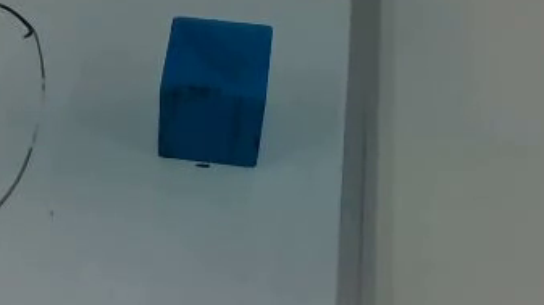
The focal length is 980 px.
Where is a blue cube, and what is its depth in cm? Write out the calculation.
Location: (215, 91)
Endpoints: (205, 165), (221, 21)
Size in the image = √((221 − 205)² + (165 − 21)²) = 145 px
Real size ≈ 7.1 cm
Distance from the camera = focal length × real size ÷ size in the image = 980 × 7.1 ÷ 145 = 48.0 cm
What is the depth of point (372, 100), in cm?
51.2
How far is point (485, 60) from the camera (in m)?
0.537
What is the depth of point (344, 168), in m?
0.482
